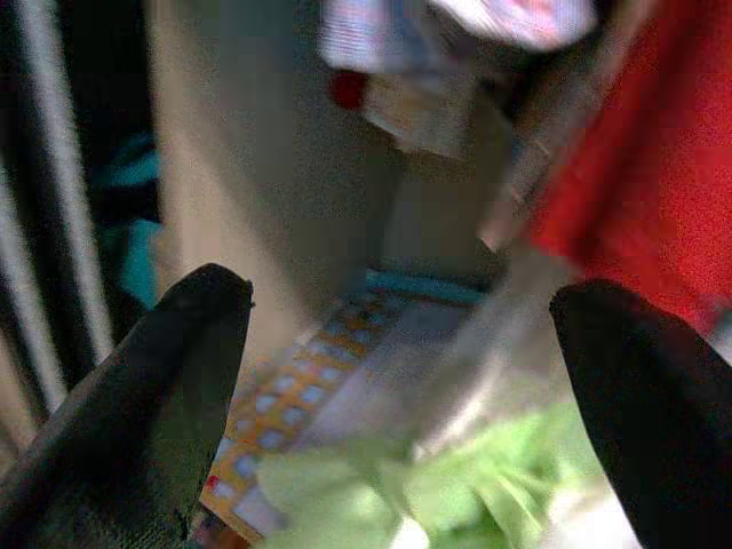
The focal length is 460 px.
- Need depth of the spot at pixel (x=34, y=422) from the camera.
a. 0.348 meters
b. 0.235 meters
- a.
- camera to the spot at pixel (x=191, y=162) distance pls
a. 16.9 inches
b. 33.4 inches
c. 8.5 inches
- a.
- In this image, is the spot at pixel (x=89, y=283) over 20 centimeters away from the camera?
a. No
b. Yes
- b.
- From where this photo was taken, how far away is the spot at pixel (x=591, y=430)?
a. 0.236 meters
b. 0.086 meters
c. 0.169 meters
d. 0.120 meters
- b.
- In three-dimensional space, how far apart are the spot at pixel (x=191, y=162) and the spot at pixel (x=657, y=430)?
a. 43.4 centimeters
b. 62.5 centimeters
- a.
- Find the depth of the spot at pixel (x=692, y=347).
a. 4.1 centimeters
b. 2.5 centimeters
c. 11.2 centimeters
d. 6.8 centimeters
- d.
